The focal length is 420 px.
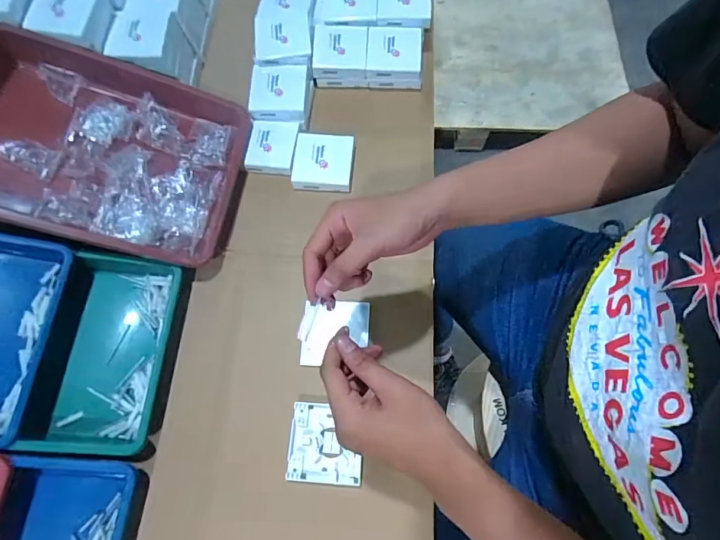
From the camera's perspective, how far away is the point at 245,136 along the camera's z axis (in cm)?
64.5

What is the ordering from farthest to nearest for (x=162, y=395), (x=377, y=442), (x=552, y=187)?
(x=162, y=395) > (x=552, y=187) > (x=377, y=442)

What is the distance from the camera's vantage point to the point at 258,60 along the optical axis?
2.114 feet

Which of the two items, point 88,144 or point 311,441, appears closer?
point 311,441

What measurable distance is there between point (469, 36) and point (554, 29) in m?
0.32

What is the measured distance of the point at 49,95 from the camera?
589 mm

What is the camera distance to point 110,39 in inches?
22.90

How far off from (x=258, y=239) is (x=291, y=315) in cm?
12.2

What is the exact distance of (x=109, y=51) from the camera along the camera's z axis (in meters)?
0.58

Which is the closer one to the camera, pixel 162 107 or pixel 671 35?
pixel 671 35

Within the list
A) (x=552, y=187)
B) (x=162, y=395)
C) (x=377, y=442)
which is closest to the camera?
(x=377, y=442)

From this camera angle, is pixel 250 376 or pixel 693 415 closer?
pixel 693 415

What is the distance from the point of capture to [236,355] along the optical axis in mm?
624

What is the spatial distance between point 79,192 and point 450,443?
547 mm

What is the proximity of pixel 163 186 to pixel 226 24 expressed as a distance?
1.165ft

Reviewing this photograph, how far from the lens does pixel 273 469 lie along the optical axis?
0.58 m

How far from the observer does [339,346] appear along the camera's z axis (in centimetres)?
37.4

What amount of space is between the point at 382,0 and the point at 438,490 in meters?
0.68

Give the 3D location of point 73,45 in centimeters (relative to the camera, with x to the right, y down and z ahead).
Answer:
(-38.1, -29.9, 55.9)

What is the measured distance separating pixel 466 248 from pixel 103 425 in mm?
510

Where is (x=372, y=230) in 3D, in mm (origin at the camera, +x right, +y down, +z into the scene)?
(11, -36, 376)

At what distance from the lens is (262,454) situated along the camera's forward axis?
587 millimetres

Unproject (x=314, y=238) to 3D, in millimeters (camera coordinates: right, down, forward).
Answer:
(-41, -28, 381)
